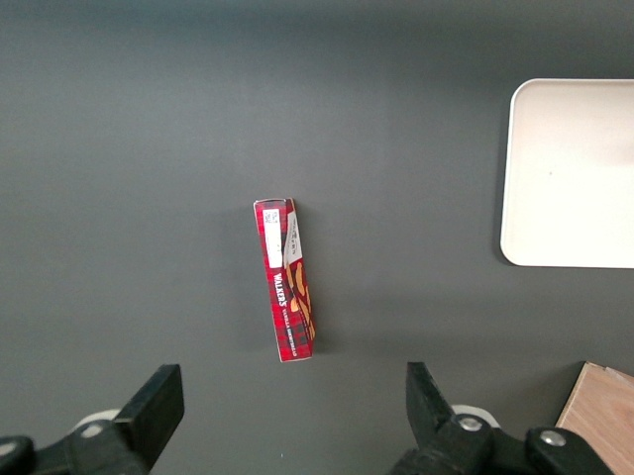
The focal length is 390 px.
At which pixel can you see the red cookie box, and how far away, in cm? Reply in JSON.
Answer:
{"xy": [285, 281], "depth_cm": 52.1}

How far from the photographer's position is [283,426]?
621 millimetres

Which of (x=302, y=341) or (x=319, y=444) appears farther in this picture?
(x=319, y=444)

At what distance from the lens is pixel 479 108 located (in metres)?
0.553

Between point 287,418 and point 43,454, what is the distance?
566 millimetres

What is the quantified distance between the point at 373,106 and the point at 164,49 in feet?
1.037

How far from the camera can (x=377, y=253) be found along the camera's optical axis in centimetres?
58.3

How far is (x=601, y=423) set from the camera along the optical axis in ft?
1.723

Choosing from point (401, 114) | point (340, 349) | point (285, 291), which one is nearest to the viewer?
point (285, 291)

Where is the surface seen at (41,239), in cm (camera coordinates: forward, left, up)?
(59.7, 43.6, 0.4)

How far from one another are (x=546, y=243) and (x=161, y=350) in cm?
61.8

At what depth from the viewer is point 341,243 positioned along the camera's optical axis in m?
0.584

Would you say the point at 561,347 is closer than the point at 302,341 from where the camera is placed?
No

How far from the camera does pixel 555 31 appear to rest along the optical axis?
538mm

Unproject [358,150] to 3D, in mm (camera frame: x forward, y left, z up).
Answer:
(566, -56, 135)

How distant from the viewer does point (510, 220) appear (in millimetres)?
569

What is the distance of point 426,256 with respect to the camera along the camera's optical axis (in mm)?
581

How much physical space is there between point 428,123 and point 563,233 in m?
0.260
